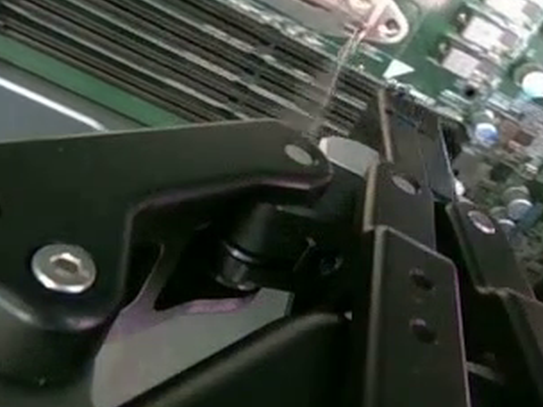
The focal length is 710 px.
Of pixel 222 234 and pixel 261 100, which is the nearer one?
pixel 222 234

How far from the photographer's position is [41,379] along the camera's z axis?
75 mm

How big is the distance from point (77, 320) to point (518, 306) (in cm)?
6.2

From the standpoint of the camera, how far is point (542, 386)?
0.085 m

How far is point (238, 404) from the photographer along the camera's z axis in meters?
0.074

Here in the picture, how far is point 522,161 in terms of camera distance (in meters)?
0.220

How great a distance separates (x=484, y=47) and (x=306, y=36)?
51 mm

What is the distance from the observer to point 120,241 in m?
0.083

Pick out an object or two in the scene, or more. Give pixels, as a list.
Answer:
- thin wire locking lever (342,59)

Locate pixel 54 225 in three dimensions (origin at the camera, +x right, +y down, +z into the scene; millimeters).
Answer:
(-24, 2, 80)

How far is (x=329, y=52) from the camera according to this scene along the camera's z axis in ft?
0.669

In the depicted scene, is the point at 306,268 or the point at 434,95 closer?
the point at 306,268

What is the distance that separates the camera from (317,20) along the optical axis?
197 mm

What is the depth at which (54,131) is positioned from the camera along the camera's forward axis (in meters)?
0.200

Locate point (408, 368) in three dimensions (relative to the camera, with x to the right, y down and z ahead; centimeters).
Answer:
(1.5, 1.8, 7.8)

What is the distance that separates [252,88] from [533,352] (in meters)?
0.136

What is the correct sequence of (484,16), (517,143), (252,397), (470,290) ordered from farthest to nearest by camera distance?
1. (517,143)
2. (484,16)
3. (470,290)
4. (252,397)
